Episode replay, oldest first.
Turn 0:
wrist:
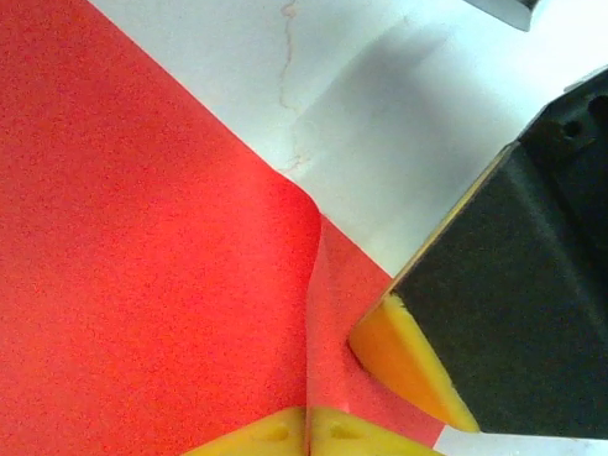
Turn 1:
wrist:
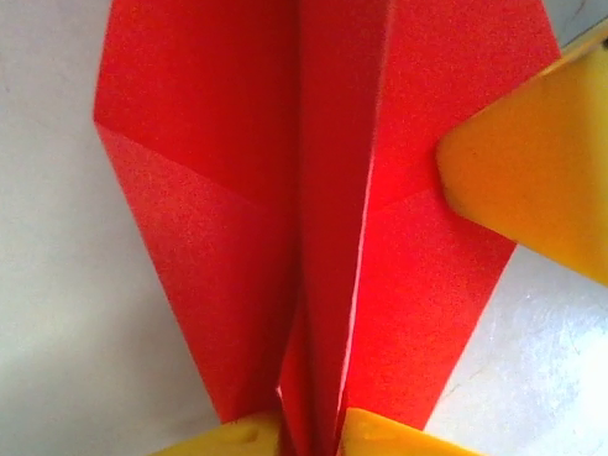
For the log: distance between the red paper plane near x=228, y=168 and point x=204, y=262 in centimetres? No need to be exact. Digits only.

2

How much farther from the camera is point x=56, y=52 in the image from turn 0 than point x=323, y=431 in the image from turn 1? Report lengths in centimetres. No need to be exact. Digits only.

3

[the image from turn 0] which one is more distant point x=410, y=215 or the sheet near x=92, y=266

point x=410, y=215

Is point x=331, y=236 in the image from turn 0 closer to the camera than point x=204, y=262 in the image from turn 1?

No.

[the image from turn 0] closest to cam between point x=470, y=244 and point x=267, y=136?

point x=470, y=244

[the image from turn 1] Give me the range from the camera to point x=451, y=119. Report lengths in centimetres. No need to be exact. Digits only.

11

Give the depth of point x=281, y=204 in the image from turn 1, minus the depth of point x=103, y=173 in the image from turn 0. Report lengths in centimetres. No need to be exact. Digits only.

-2

